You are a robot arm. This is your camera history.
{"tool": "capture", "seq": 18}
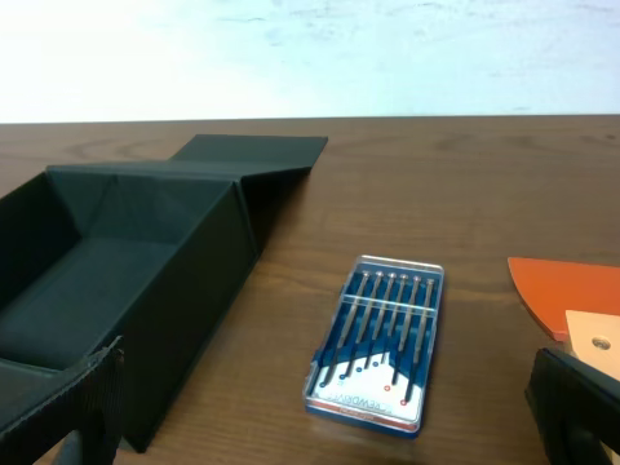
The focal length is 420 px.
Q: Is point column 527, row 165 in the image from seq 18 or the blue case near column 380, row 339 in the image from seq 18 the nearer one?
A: The blue case near column 380, row 339 in the image from seq 18.
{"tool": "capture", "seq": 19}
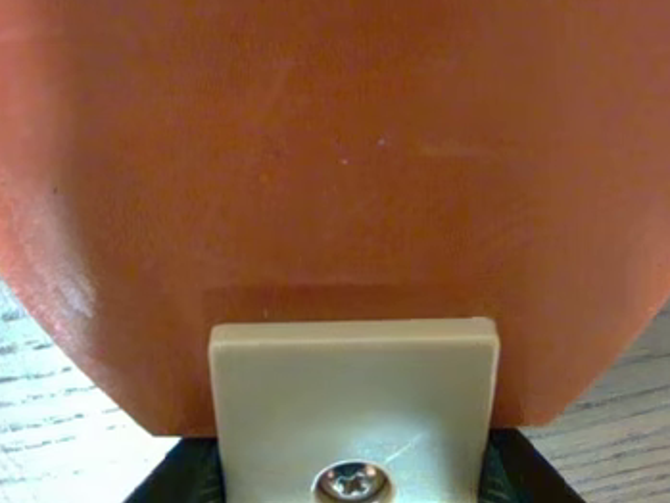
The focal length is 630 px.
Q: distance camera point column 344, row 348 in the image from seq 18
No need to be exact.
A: 286 millimeters.
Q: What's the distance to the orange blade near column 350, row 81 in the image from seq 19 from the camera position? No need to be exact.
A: 65 millimeters.
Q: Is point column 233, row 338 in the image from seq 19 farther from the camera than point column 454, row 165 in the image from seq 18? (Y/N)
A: N.
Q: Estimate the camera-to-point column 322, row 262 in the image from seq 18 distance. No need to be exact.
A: 365 millimeters.
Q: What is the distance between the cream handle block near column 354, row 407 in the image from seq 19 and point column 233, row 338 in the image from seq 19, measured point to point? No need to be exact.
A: 17 millimeters.
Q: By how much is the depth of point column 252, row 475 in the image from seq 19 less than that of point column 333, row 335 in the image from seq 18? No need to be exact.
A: 216 millimeters.
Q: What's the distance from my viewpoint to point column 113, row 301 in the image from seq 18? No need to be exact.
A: 352 millimeters.
